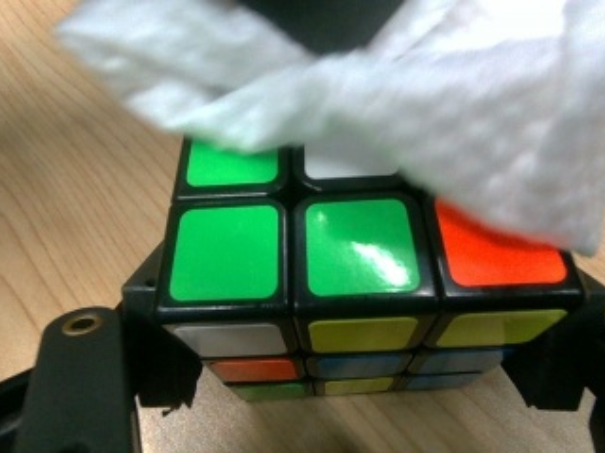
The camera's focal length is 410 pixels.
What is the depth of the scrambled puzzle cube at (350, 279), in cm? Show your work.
True size ≈ 6.0 cm
Edges: (155, 265), (585, 296)
Size in pixels = sqrt((585 - 155)^2 + (296 - 265)^2) = 431 px
Distance = focal length * true size / size in pixels = 410 * 6.0 / 431 = 5.7 cm
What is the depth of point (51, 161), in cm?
14.8
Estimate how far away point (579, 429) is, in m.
0.090
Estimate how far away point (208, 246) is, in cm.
6.1
